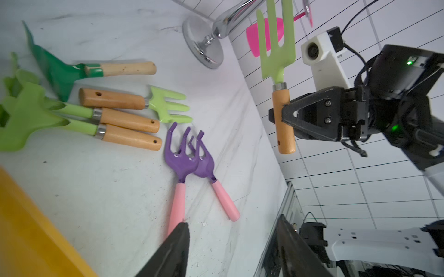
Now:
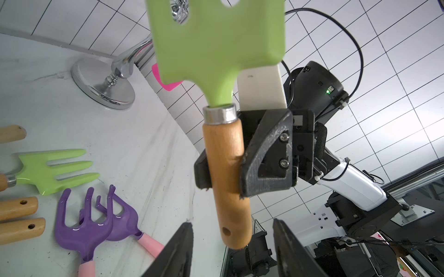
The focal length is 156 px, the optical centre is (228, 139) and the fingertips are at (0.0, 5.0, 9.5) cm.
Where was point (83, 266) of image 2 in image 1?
[178, 185]
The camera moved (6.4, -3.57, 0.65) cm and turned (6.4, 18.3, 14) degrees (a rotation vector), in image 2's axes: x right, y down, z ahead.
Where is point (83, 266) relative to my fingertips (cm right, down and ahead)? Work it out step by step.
Same point in image 1: (178, 185)
Lens distortion: small
With the camera's turn undone = (178, 185) rotated by (-6.4, -18.3, -14) degrees = (130, 235)
Shift in x = 130 - 83 = 47 px
Pixels from centre = 130 - 228 = -98 px
Depth = (focal length × move right - pixels from centre × move ahead) / shift = (156 × 6.4 - (-98) × 0.65) / 47 = (998.4 - (-63.7)) / 47 = 1062.1 / 47 = 22.6 cm
Right of the camera ≈ -21.2 cm
Down from the camera ≈ 17.3 cm
From the fingertips = (right, down, depth) - fingertips = (-21.2, 17.3, 22.6) - (0.0, 5.0, 9.5) = (-21.2, 12.3, 13.1) cm
Between the fingers? no
